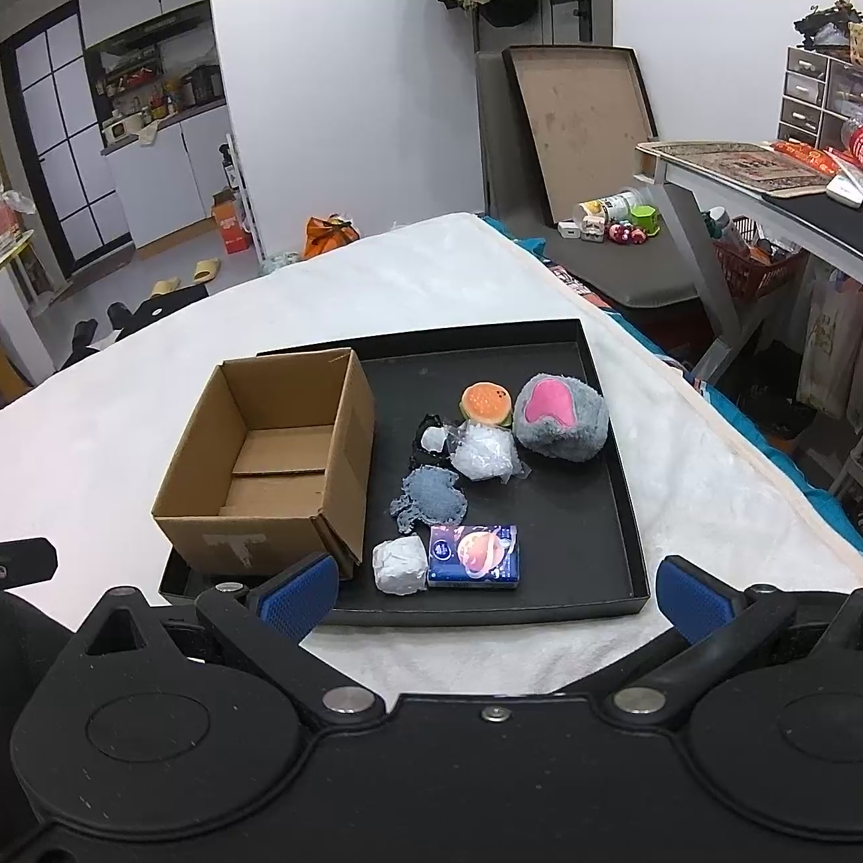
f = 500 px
### how wide the grey plush toy located at column 561, row 417 is?
a) 5.7 centimetres
b) 8.3 centimetres
b

### Estimate the camera's range to the white cloth located at column 85, row 457.
a) 88.5 centimetres
b) 49.7 centimetres
b

### Quick one: depth of the black tray located at column 579, row 540?
a) 117.5 centimetres
b) 202.3 centimetres
c) 39.6 centimetres
d) 68.2 centimetres
c

### Please report the distance between the lens and the cardboard box located at column 266, row 480.
a) 21.5 centimetres
b) 43.6 centimetres
b

### The grey plush toy located at column 561, row 417 is how far from the camera?
a) 40.5 centimetres
b) 19.2 centimetres
a

